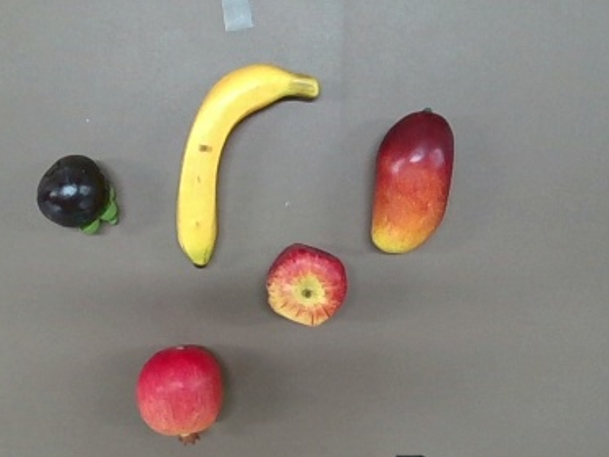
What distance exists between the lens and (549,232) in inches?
23.13

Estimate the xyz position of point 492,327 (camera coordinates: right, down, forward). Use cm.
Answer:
(17.2, 9.1, 59.8)

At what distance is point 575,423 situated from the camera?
615mm

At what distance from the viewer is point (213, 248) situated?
21.85 inches

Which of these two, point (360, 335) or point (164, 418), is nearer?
point (164, 418)

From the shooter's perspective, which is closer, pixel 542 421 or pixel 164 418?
pixel 164 418

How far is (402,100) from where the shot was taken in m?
0.565

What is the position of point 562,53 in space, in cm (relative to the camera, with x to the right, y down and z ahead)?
(22.2, -15.2, 56.5)

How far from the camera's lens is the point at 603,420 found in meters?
0.616

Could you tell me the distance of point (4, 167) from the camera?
1.818ft

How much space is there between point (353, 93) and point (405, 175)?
0.095 meters

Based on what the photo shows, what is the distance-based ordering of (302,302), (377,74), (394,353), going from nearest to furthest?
(302,302), (377,74), (394,353)

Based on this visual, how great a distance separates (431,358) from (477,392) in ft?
0.181

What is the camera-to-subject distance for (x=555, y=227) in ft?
1.926

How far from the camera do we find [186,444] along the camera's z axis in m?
0.599

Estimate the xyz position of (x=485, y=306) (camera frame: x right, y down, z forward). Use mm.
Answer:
(165, 71, 595)

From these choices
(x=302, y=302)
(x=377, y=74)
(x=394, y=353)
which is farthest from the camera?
(x=394, y=353)

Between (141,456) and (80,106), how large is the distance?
0.336 metres

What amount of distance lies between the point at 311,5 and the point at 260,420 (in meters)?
0.382

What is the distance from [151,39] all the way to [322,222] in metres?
0.222

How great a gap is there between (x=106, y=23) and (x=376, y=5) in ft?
0.770

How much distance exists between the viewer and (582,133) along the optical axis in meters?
0.576

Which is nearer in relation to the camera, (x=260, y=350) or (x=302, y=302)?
(x=302, y=302)
